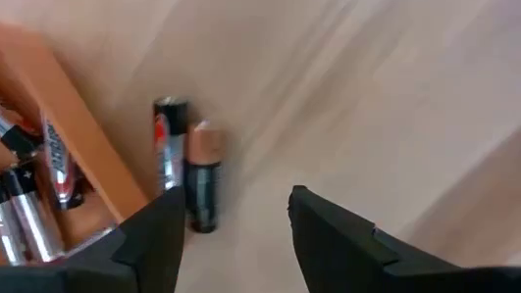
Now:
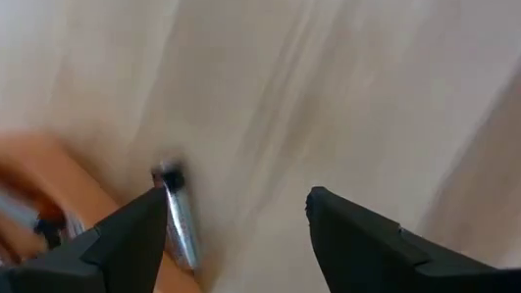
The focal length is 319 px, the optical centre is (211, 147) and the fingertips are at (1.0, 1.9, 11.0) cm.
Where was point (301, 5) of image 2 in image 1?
out of view
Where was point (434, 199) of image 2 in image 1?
[436, 204]
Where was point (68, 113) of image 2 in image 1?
[69, 15]
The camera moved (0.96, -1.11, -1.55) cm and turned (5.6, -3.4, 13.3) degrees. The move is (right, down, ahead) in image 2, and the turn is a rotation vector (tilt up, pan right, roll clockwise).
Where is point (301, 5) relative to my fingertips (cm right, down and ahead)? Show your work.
In image 1: out of view, so can't triangulate
Depth by eye ≈ 13.3 cm
Right of the camera = (x - centre x) × depth / focal length = (301 - 211) × 13.3 / 319 = 3.8 cm
Down from the camera = (y - centre y) × depth / focal length = (5 - 147) × 13.3 / 319 = -5.9 cm
From the fingertips = (right, down, depth) - fingertips = (3.8, -5.9, 13.3) - (1.0, 1.9, 11.0) = (2.8, -7.8, 2.3) cm
Between the fingers? no
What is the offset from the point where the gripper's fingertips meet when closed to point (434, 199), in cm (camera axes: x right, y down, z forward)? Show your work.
In image 1: (436, 204)
Lens distortion: small
Without the rotation = (436, 204) rotated by (-5.6, 3.4, -13.3) degrees = (481, 181)
Disparity in x = 481 - 434 = 47 px
Pixels from centre = 481 - 211 = 270 px
Depth = (focal length × move right - pixels from centre × move ahead) / disparity = (319 × 0.96 - 270 × (-1.55)) / 47 = (306.24 - (-418.5)) / 47 = 724.74 / 47 = 15.4 cm
Right of the camera = (x - centre x) × depth / focal length = (434 - 211) × 15.4 / 319 = 10.8 cm
Down from the camera = (y - centre y) × depth / focal length = (199 - 147) × 15.4 / 319 = 2.5 cm
From the fingertips = (right, down, depth) - fingertips = (10.8, 2.5, 15.4) - (1.0, 1.9, 11.0) = (9.8, 0.6, 4.4) cm
Between the fingers? no
